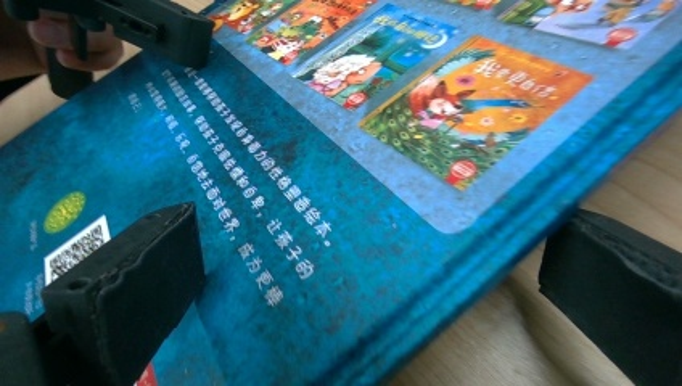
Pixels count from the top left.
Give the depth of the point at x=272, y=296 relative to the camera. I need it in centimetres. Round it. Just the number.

9

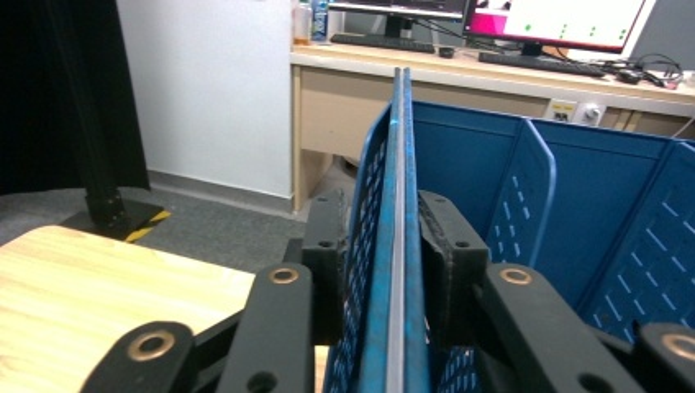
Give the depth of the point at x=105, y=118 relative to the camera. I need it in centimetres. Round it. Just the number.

132

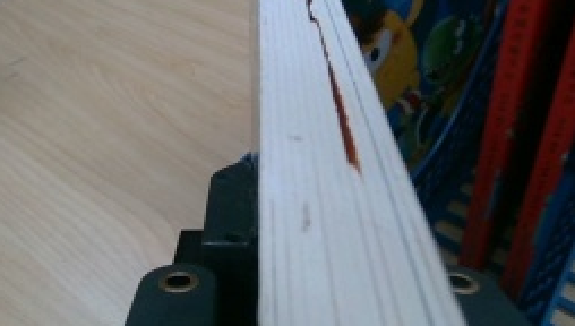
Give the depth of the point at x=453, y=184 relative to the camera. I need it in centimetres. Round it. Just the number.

39

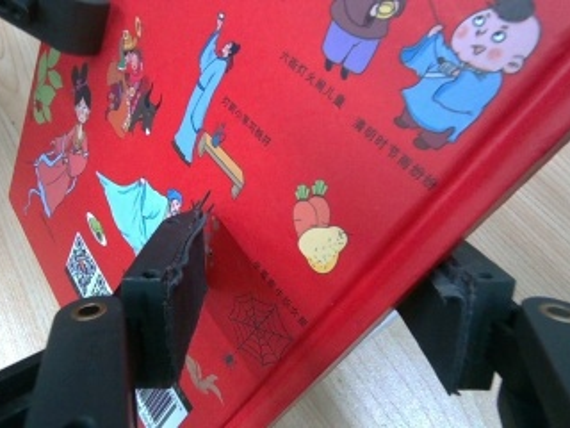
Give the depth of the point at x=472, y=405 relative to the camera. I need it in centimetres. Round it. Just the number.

16

